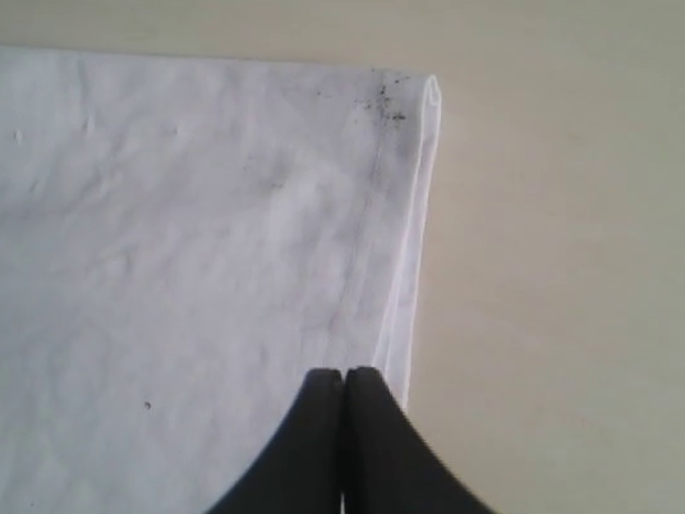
point column 427, row 191 depth	26.8 centimetres
camera depth of point column 35, row 334	28.0 centimetres
point column 520, row 79 camera distance	27.2 centimetres
measured depth of point column 79, row 32	30.9 centimetres
point column 260, row 216 camera depth	27.7 centimetres
